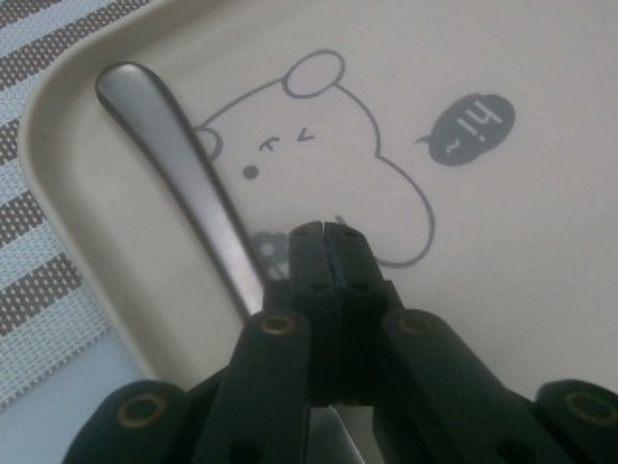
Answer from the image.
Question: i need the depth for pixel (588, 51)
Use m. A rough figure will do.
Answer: It's roughly 0.14 m from the lens.

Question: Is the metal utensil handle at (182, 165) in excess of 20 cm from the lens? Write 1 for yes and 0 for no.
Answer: 0

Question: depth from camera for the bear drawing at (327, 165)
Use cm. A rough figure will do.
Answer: Around 12 cm.

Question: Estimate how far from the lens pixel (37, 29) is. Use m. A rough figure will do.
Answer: I'd say 0.13 m.

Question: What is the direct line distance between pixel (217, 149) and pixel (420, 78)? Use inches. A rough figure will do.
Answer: Roughly 3 in in a straight line.

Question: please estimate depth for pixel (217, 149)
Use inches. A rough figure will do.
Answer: That's 5 in.

